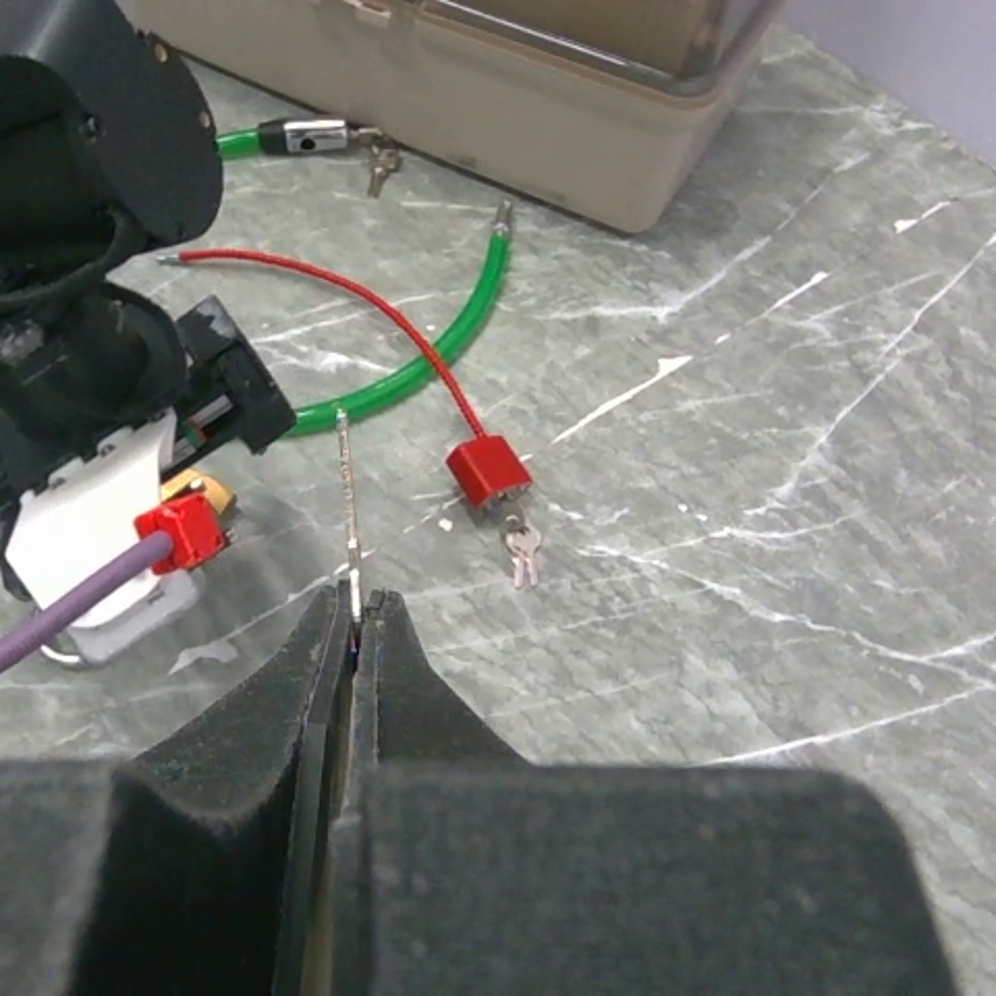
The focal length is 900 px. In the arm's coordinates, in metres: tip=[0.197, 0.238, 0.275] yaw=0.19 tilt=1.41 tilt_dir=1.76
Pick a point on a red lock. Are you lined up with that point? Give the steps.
Red lock: pixel (488, 472)
Where the gripper would land if it went straight down: (399, 864)
Gap right in the picture: about 0.044 m
Gap up in the picture: about 0.178 m
Picture right, in the arm's axes = (cos(yaw), sin(yaw)) = (cos(0.19), sin(0.19)) = (0.982, 0.189)
Picture up, in the arm's axes = (-sin(yaw), cos(yaw)) = (-0.189, 0.982)
Move = gap right * picture right + gap up * picture up = 0.044 * (0.982, 0.189) + 0.178 * (-0.189, 0.982) = (0.010, 0.183) m
Target = tip + move = (0.197, 0.238) + (0.010, 0.183) = (0.207, 0.421) m
Length of the move = sqrt(0.010^2 + 0.183^2) = 0.183 m
Lined up (within 0.02 m)? 0.183 >= 0.02, so no
